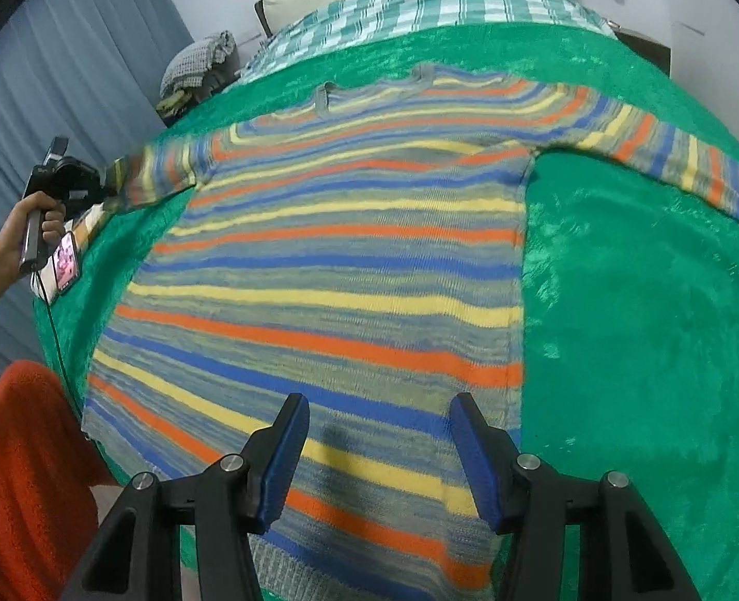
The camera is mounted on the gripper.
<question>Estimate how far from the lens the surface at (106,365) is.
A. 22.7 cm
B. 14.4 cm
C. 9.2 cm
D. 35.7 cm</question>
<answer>A. 22.7 cm</answer>
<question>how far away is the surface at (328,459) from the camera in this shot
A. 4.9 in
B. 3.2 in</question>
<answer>A. 4.9 in</answer>
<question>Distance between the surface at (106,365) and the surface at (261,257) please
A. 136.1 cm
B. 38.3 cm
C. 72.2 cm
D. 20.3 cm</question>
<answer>D. 20.3 cm</answer>
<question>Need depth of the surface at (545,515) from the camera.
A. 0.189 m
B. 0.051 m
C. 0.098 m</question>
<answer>B. 0.051 m</answer>
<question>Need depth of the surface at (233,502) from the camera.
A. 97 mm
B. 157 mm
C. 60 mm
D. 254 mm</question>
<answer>C. 60 mm</answer>
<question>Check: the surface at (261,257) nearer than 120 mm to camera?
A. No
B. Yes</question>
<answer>A. No</answer>
